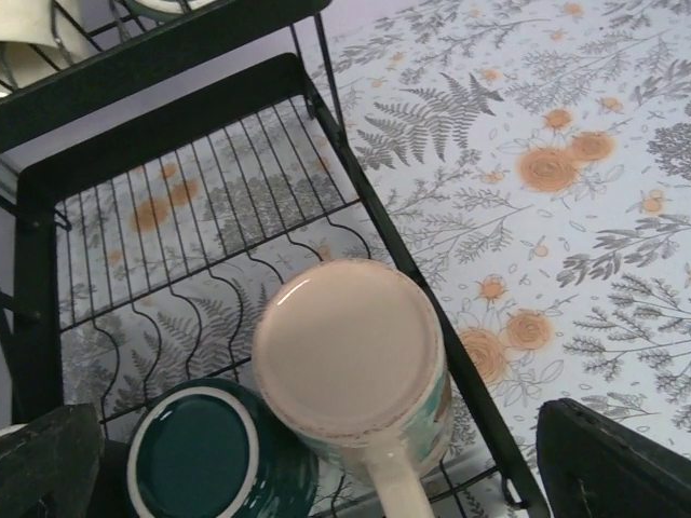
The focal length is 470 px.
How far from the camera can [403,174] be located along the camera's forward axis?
419 millimetres

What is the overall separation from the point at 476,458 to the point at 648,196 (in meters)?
0.237

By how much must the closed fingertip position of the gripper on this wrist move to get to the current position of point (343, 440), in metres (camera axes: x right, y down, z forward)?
(0.005, 0.030, 0.071)

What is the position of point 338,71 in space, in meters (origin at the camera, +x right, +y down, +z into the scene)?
(-0.008, -0.200, 0.498)

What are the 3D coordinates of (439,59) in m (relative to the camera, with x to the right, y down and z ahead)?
(0.094, -0.201, 0.479)

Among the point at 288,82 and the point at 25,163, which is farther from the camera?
the point at 25,163

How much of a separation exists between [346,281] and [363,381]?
0.135 ft

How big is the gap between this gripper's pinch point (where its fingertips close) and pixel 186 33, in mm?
143

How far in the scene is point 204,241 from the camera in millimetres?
419

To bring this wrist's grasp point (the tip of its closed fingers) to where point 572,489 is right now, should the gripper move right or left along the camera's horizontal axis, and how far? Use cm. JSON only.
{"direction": "right", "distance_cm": 4.6}

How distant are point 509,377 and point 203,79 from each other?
43.6cm

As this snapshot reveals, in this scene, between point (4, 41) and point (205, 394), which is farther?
point (205, 394)

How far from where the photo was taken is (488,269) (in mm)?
364

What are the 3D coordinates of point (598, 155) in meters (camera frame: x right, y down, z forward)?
(0.204, -0.084, 0.395)

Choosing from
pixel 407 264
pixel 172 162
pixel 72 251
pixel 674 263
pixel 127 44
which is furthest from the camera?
pixel 172 162

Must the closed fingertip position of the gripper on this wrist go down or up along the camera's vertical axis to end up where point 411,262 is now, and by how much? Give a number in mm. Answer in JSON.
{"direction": "up", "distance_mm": 32}

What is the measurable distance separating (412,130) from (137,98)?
31.2 cm

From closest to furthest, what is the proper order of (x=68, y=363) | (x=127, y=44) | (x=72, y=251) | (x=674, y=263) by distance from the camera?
(x=127, y=44)
(x=674, y=263)
(x=68, y=363)
(x=72, y=251)

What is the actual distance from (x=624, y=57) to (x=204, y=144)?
40.6cm

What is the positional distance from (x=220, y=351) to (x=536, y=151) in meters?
0.310

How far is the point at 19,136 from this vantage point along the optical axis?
16.5 cm

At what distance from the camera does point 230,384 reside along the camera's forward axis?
23.9 cm

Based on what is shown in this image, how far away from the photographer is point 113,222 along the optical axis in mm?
449

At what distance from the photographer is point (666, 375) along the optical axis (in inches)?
12.24

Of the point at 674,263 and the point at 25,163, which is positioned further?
the point at 25,163

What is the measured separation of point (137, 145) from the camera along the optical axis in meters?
0.437

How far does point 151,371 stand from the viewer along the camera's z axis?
366 millimetres
